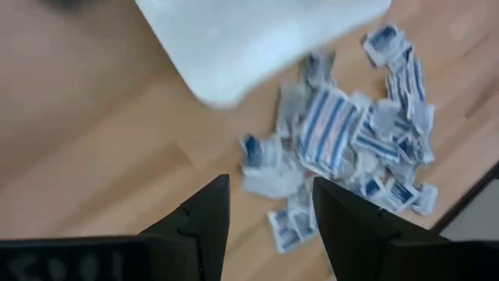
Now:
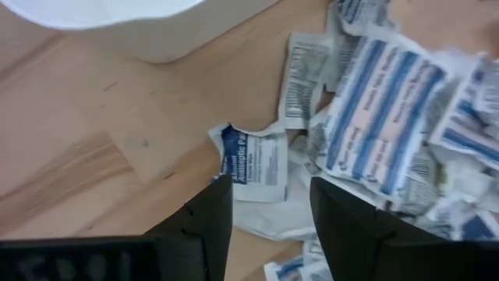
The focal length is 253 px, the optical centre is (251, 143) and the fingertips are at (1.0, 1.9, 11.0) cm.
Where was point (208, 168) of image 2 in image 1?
[237, 160]
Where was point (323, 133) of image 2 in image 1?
[300, 139]
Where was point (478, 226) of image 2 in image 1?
[373, 184]
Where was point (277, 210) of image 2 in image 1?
[276, 181]
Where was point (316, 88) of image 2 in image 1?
[295, 115]
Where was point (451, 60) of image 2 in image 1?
[359, 101]
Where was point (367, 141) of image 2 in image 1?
[321, 143]
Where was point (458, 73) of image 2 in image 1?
[362, 108]
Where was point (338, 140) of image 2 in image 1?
[307, 142]
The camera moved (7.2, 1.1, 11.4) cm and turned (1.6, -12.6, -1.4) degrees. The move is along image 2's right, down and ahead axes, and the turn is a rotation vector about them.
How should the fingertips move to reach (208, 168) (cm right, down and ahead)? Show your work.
In image 1: (237, 160)
Lens distortion: small
Corrected for the turn = (237, 160) rotated by (-1.6, 12.6, 1.4) degrees = (293, 168)
Disparity in x = 293 − 208 = 85 px
Pixels from centre = 293 − 251 = 42 px
Depth = (focal length × move right − pixels from centre × move ahead) / disparity = (253 × 7.2 − 42 × 11.4) / 85 = (1821.6 − 478.8) / 85 = 1342.8 / 85 = 15.8 cm
Right of the camera = (x − centre x) × depth / focal length = (208 − 251) × 15.8 / 253 = -2.7 cm
Down from the camera = (y − centre y) × depth / focal length = (168 − 143) × 15.8 / 253 = 1.6 cm
Offset = (right, down, depth) − fingertips = (-2.7, 1.6, 15.8) − (1.0, 1.9, 11.0) = (-3.7, -0.3, 4.8) cm
Between the fingers? no
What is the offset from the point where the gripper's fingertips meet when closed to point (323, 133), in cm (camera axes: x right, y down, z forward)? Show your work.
In image 1: (300, 139)
Lens distortion: small
Corrected for the turn = (300, 139) rotated by (-1.6, 12.6, 1.4) degrees = (361, 148)
Disparity in x = 361 − 323 = 38 px
Pixels from centre = 361 − 251 = 110 px
Depth = (focal length × move right − pixels from centre × move ahead) / disparity = (253 × 7.2 − 110 × 11.4) / 38 = (1821.6 − 1254) / 38 = 567.6 / 38 = 14.9 cm
Right of the camera = (x − centre x) × depth / focal length = (323 − 251) × 14.9 / 253 = 4.2 cm
Down from the camera = (y − centre y) × depth / focal length = (133 − 143) × 14.9 / 253 = -0.6 cm
Offset = (right, down, depth) − fingertips = (4.2, -0.6, 14.9) − (1.0, 1.9, 11.0) = (3.2, -2.5, 3.9) cm
Between the fingers? no
